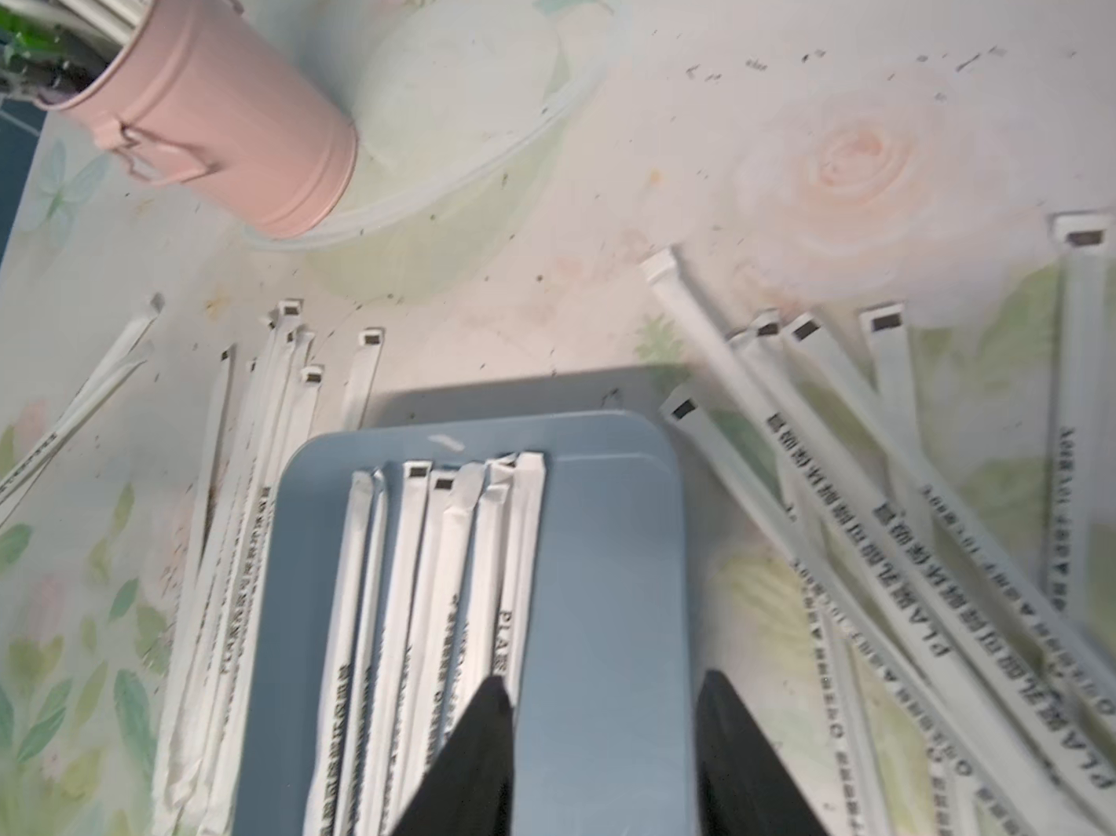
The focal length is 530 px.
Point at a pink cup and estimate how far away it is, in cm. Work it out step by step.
Position in the image: (212, 118)
Edges: (170, 184), (270, 45)
Size in the image = √((270 - 170)² + (184 - 45)²) = 171 px
Physical size ≈ 8.9 cm
Distance = focal length · physical size / size in the image = 530 · 8.9 / 171 = 27.6 cm
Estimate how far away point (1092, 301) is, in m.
0.19
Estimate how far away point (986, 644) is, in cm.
17.0
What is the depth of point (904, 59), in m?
0.23
